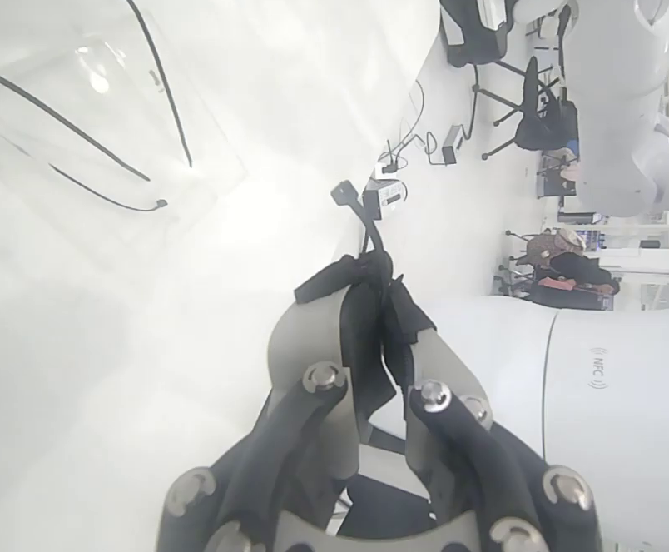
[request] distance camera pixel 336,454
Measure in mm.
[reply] 90 millimeters
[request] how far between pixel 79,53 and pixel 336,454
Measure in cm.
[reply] 24.6 centimeters
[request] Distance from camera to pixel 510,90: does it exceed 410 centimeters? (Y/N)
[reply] N
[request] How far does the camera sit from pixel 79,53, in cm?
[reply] 22.5 centimeters
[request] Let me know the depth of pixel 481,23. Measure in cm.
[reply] 197.2 centimeters
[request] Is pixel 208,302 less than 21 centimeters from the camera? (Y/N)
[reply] N
